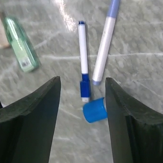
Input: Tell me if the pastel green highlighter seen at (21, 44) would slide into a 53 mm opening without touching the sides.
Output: Yes.
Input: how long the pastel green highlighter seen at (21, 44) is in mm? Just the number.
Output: 88
